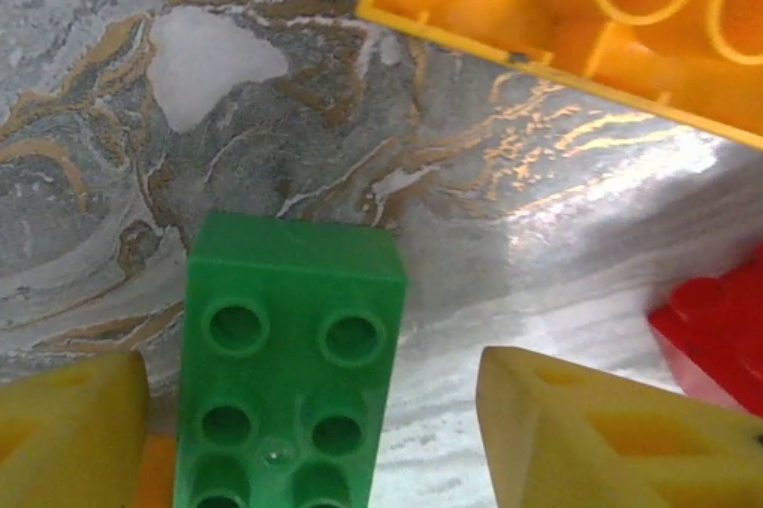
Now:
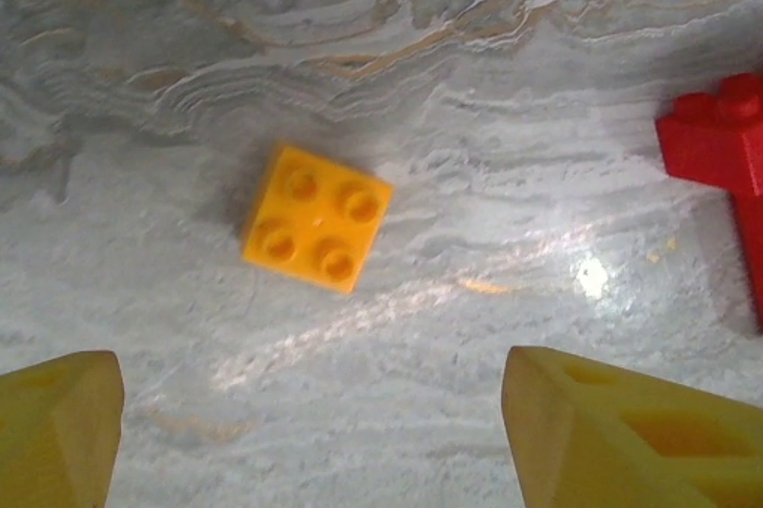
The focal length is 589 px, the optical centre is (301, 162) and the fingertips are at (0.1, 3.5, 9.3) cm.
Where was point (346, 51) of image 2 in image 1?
[97, 318]
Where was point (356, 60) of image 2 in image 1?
[117, 327]
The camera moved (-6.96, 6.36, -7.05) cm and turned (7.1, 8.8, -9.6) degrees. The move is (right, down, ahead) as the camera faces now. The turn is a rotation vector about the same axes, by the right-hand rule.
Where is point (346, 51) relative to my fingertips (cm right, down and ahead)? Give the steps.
Same point in image 1: (97, 318)
Lens distortion: small
Corrected for the turn = (97, 318) rotated by (-7.1, -8.8, 9.6) degrees = (-55, 365)
Parallax in x = -55 - 346 = -401 px
Pixels from centre = -55 - 301 = -356 px
Depth = (focal length · move right - pixels from centre · move ahead) / parallax = (589 · (-6.96) - (-356) · (-7.05)) / (-401) = (-4099.44 - 2509.8) / (-401) = -6609.24 / (-401) = 16.5 cm
Right of the camera = (x - centre x) · depth / focal length = (346 - 301) · 16.5 / 589 = 1.3 cm
Down from the camera = (y - centre y) · depth / focal length = (51 - 162) · 16.5 / 589 = -3.1 cm
From the fingertips = (right, down, depth) - fingertips = (1.3, -3.1, 16.5) - (0.1, 3.5, 9.3) = (1.2, -6.6, 7.2) cm
Between the fingers? no
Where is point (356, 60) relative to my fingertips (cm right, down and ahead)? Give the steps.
Same point in image 1: (117, 327)
Lens distortion: small
Corrected for the turn = (117, 327) rotated by (-7.1, -8.8, 9.6) degrees = (-34, 378)
Parallax in x = -34 - 356 = -390 px
Pixels from centre = -34 - 301 = -335 px
Depth = (focal length · move right - pixels from centre · move ahead) / parallax = (589 · (-6.96) - (-335) · (-7.05)) / (-390) = (-4099.44 - 2361.75) / (-390) = -6461.19 / (-390) = 16.6 cm
Right of the camera = (x - centre x) · depth / focal length = (356 - 301) · 16.6 / 589 = 1.6 cm
Down from the camera = (y - centre y) · depth / focal length = (60 - 162) · 16.6 / 589 = -2.9 cm
From the fingertips = (right, down, depth) - fingertips = (1.6, -2.9, 16.6) - (0.1, 3.5, 9.3) = (1.5, -6.4, 7.3) cm
Between the fingers? no
